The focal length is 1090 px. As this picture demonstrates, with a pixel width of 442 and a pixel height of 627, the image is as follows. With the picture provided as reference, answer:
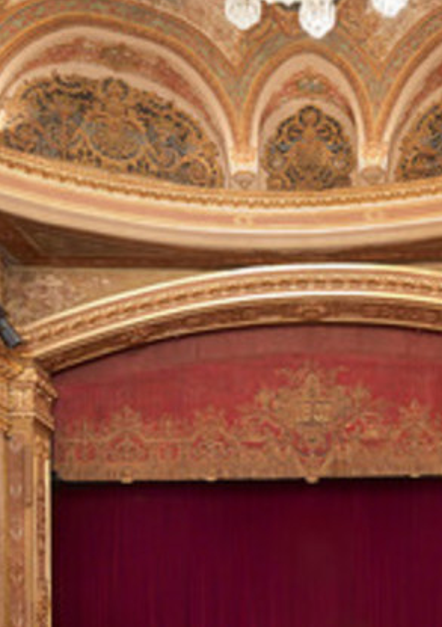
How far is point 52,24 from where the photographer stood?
13.5 metres

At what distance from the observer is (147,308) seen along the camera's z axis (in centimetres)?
1420

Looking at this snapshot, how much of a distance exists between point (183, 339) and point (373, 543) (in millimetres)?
4147

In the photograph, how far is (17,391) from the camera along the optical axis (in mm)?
14096

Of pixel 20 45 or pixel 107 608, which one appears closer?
pixel 20 45

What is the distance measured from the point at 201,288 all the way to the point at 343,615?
5.46 m

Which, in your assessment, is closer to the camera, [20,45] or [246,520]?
[20,45]

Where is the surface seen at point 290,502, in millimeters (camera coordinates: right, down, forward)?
(1037, 2830, 16092)

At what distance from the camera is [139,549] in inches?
636

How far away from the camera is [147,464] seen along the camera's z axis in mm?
15020

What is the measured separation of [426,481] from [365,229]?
4.31 metres

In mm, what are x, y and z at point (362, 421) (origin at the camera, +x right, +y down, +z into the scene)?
(1944, 1481, 14743)

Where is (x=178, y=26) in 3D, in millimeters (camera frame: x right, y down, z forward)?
(-509, -3570, 13815)

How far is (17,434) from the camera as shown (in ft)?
45.9

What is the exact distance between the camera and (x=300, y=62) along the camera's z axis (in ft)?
46.6

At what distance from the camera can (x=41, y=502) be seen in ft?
47.7

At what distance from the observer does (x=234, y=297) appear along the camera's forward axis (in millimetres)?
14152

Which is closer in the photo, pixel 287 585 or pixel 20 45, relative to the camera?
pixel 20 45

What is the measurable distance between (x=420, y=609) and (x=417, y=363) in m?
3.74

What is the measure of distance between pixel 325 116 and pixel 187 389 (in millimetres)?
4165

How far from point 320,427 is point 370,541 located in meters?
2.31
